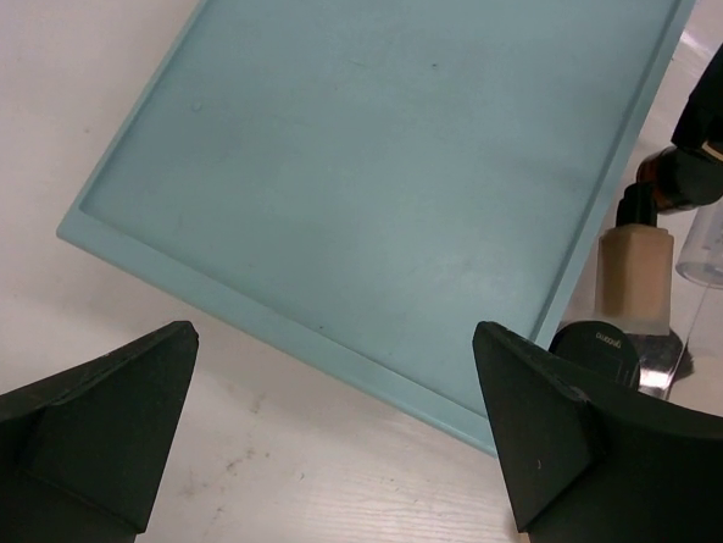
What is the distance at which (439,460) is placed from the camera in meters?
0.38

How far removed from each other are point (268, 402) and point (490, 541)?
8.35 inches

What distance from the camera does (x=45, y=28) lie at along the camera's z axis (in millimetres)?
381

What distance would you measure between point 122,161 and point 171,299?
16.9 centimetres

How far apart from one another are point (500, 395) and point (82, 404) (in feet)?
0.32

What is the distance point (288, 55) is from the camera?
23.9cm

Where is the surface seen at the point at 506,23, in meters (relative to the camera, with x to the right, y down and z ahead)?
(0.078, -0.133, 0.257)

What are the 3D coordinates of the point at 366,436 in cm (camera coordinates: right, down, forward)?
(0.4, 13.1, 37.5)

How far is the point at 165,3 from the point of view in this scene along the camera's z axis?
39.7cm

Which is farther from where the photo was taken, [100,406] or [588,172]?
[588,172]

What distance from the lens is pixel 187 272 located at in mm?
216

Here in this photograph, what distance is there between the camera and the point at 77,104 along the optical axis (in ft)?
1.24

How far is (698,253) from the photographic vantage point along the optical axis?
313 mm

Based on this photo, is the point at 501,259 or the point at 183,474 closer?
the point at 501,259

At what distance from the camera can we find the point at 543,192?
24.7 cm

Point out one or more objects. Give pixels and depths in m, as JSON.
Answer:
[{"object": "beige bottle", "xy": [635, 271], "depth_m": 0.300}]

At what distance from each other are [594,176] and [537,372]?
0.19 meters

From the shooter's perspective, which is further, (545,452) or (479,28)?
(479,28)
